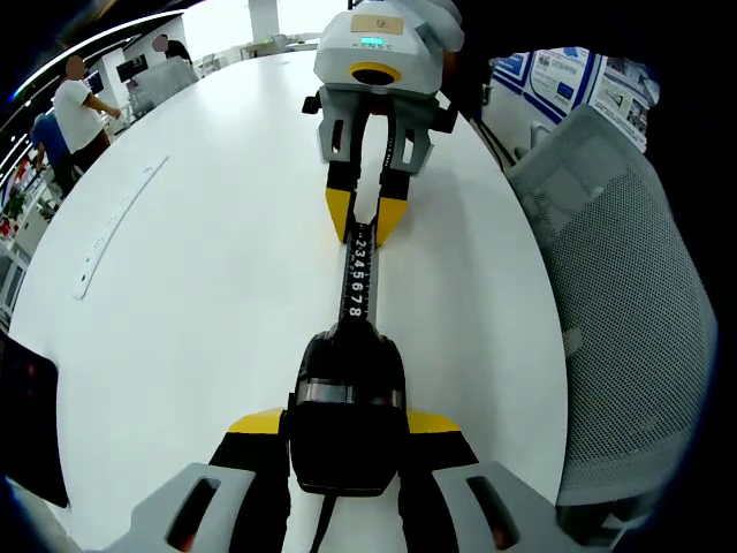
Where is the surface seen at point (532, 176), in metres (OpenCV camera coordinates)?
(0.257, -0.171, 0.261)

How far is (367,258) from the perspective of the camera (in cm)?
19.6

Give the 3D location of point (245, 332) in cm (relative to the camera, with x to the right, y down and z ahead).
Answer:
(-8.6, 3.0, 17.5)

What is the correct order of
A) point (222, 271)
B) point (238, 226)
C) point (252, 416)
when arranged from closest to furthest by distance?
1. point (252, 416)
2. point (222, 271)
3. point (238, 226)

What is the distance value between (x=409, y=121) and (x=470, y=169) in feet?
0.601

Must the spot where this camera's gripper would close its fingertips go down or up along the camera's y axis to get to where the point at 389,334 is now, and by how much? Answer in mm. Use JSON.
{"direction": "up", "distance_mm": 28}

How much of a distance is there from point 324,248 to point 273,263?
0.046 metres

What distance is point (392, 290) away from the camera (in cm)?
19.3

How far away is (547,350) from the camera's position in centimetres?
17.1

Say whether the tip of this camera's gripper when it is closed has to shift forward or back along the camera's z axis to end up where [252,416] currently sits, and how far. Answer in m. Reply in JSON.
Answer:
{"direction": "back", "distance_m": 0.025}

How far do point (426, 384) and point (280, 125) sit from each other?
42.9 centimetres

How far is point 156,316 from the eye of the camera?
0.579 ft

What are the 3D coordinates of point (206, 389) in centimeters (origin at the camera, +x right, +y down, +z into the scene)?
(-11.5, 7.4, 15.2)

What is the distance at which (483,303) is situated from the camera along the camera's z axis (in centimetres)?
19.0

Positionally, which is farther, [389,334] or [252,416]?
[389,334]

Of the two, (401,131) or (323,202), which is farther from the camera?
(323,202)

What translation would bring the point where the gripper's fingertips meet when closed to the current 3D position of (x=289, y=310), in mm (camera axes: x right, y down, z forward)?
(-55, -45, 68)

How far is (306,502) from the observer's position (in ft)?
0.395

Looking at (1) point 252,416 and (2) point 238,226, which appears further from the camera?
(2) point 238,226

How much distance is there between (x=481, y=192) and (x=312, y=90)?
48.2cm

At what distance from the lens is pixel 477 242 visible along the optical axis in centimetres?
22.0

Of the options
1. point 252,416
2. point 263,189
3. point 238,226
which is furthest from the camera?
point 263,189

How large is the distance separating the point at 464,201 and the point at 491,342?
0.533 feet

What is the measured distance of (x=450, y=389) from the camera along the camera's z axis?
0.522ft

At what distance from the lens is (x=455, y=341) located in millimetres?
176

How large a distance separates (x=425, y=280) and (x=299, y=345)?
0.112 m

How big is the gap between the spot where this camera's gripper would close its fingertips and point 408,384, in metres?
0.056
